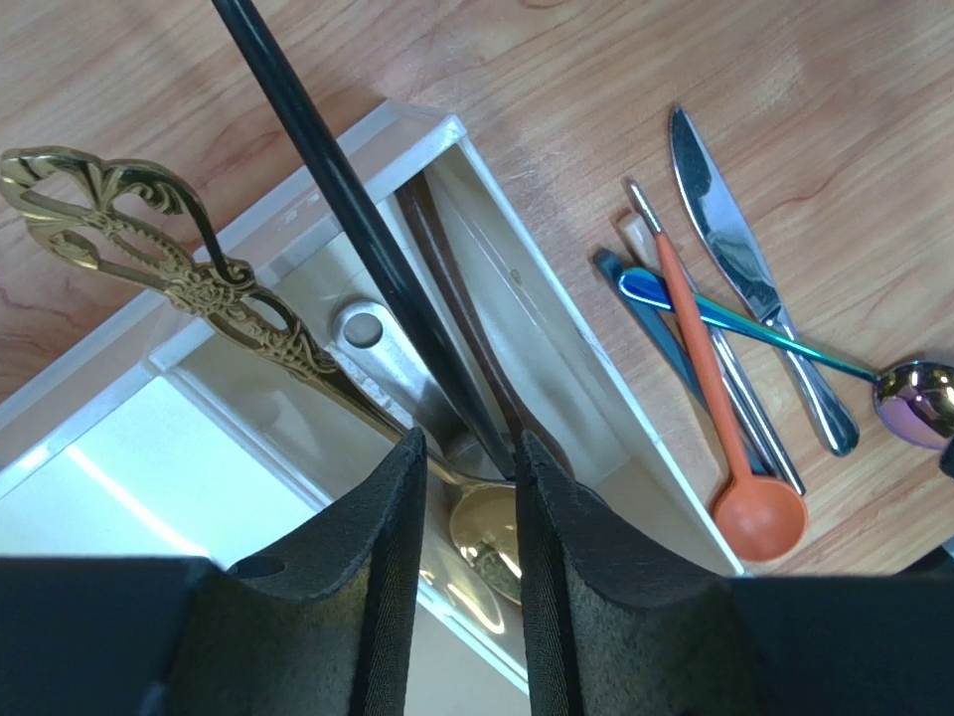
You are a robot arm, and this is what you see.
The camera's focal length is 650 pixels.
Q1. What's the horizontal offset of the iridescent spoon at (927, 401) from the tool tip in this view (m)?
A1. Right 0.199 metres.

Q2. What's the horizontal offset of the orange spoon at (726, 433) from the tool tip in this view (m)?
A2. Right 0.102 metres.

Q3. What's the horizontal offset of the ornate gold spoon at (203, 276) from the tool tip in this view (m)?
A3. Left 0.054 metres.

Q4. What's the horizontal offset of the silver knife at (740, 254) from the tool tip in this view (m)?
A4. Right 0.098 metres.

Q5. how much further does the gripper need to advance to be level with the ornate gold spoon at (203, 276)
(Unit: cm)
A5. 1.4 centimetres.

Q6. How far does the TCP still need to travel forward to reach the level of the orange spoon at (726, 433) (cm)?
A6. 6.5 centimetres.

